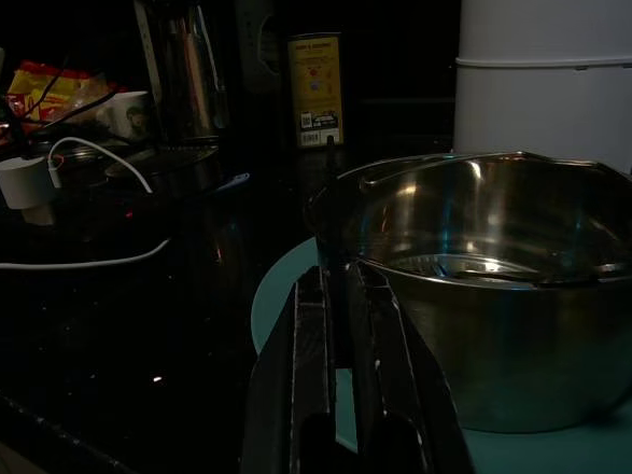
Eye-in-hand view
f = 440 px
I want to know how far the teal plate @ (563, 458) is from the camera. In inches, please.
5.5 in
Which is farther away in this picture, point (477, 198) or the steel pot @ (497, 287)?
point (477, 198)
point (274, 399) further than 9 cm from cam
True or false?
false
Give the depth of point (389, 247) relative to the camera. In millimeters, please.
235 mm
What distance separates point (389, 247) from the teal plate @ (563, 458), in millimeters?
122 mm
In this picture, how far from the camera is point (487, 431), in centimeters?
15.3 cm
